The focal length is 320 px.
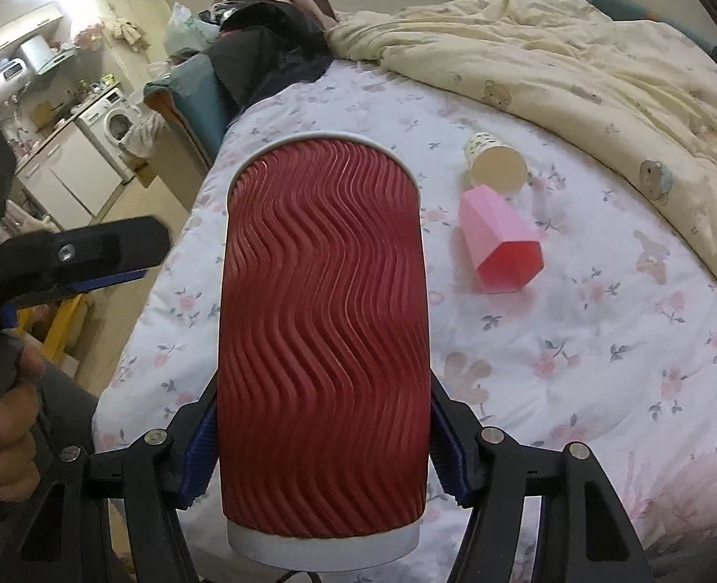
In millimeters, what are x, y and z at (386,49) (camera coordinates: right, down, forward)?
(82, -566, 595)

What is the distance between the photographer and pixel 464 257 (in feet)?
0.99

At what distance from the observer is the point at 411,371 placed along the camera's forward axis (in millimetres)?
85

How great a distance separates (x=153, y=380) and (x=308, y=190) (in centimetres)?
29.9

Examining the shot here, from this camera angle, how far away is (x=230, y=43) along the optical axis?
610 mm

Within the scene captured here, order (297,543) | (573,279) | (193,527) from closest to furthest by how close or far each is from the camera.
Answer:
(297,543)
(193,527)
(573,279)

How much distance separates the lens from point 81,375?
3.312 feet

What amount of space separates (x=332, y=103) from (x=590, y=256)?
1.795 ft

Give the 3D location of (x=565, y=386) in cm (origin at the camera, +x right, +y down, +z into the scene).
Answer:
(16.7, 7.4, 20.9)

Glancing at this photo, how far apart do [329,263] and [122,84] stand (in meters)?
3.34

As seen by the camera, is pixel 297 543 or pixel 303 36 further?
pixel 303 36

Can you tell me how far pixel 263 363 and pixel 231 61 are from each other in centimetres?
83.1

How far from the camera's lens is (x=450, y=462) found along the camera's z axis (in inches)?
3.04

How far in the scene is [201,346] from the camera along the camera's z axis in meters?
0.31

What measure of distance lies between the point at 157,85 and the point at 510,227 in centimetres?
62.4

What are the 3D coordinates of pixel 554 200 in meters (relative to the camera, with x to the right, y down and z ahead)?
(0.227, -0.102, 0.306)

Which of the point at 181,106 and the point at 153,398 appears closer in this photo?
the point at 153,398

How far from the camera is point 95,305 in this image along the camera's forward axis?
1.24 meters

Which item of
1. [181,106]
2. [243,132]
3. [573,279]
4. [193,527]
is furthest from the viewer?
[243,132]

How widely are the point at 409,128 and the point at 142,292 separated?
128.4 cm

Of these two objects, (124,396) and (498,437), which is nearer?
(498,437)

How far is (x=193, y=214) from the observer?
17.88 inches

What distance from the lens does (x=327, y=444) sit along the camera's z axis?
0.07 m
